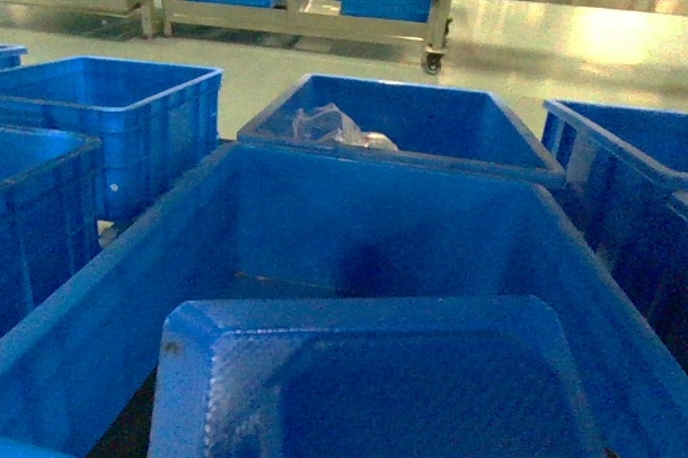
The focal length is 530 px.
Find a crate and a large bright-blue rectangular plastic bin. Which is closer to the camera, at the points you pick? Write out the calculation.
Crate: at (491, 145), depth ≈ 82.5 cm
Large bright-blue rectangular plastic bin: at (226, 230), depth ≈ 55.3 cm
Comparison: 55.3 < 82.5
Closer: large bright-blue rectangular plastic bin
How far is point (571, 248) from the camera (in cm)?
38.9
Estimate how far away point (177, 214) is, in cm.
41.2
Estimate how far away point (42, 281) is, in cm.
49.3
